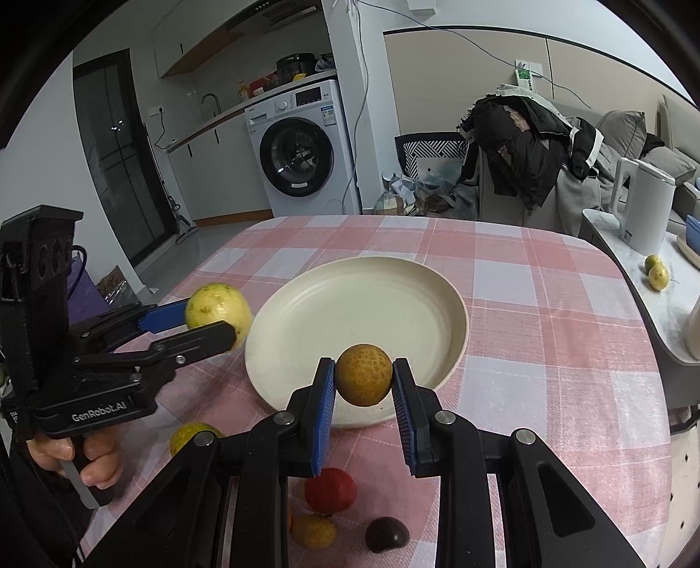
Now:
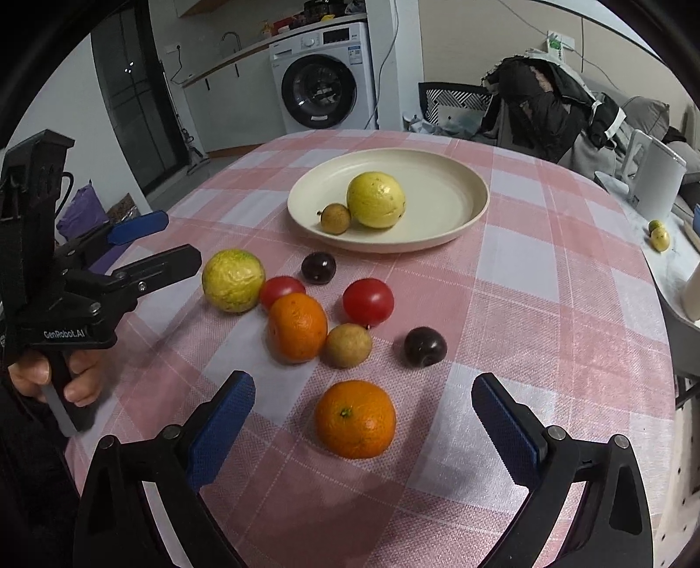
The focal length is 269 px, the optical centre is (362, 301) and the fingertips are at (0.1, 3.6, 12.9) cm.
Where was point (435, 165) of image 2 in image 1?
[409, 275]
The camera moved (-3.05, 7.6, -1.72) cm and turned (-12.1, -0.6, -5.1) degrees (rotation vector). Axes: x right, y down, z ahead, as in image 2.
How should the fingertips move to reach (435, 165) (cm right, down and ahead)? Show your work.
In image 1: (409, 275)
Lens distortion: too large to triangulate
Depth by eye: about 26.2 cm
Right of the camera: about 8.0 cm
Down from the camera: about -15.1 cm
From the fingertips = (right, down, depth) - fingertips = (8.0, -15.1, 26.2) - (0.1, 3.6, 12.9) = (7.9, -18.7, 13.3) cm
Would the fingertips close on that exact spot? no
